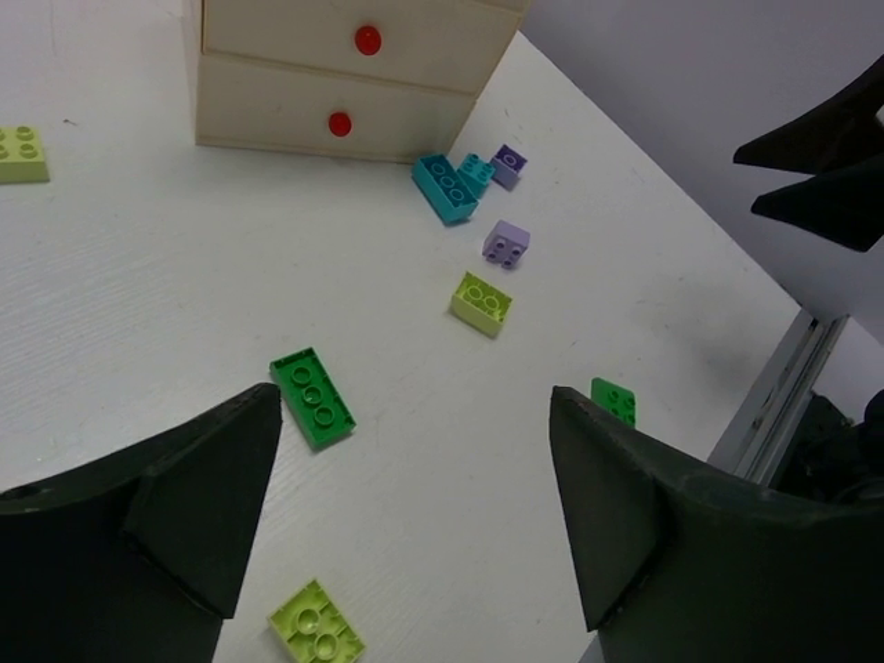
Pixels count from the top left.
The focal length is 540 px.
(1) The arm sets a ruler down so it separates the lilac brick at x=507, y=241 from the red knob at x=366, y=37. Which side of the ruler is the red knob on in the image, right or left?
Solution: left
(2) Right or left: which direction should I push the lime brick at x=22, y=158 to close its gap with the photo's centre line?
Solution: right
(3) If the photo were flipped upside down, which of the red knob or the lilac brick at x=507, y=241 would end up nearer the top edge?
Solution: the lilac brick
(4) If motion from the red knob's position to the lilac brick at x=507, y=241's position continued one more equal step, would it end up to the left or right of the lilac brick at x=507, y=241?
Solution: right
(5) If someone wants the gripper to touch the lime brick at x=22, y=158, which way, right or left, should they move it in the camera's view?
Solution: left
